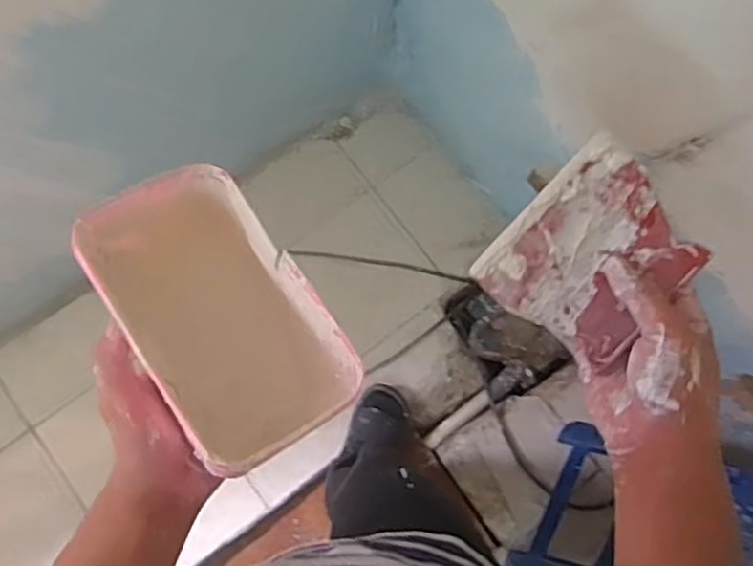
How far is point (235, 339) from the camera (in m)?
0.430
